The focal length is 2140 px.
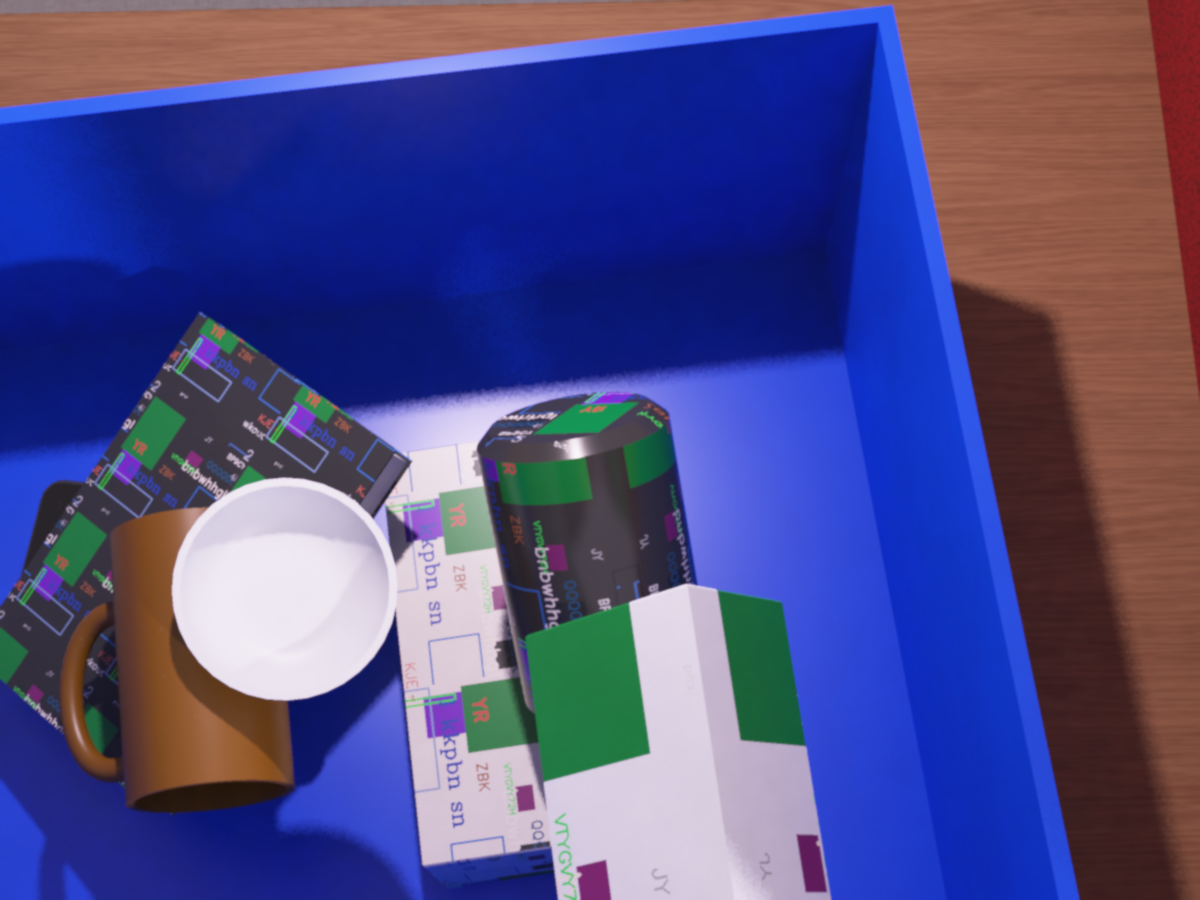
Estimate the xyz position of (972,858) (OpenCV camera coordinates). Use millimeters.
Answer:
(156, 172, 900)

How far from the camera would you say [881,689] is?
3.294 feet

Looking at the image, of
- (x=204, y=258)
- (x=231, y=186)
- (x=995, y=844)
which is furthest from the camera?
(x=204, y=258)

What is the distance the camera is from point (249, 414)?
3.087 feet

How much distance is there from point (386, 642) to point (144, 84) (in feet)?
1.084

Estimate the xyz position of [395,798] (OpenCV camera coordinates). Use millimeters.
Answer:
(-94, 160, 986)

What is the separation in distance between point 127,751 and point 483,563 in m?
0.183

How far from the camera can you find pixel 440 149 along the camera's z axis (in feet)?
3.051

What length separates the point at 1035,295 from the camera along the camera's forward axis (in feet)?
3.535

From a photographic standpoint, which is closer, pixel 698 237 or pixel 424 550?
pixel 424 550

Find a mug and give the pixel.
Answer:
[170, 693]

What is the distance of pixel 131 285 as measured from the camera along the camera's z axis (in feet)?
3.326

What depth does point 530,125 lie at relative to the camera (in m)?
0.921

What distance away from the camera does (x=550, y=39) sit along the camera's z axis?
112.7cm

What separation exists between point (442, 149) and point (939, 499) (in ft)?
0.859

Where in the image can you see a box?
(463, 680)

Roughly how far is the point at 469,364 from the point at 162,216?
0.588ft

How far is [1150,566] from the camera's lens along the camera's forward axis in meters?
1.028

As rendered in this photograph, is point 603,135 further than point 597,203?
No
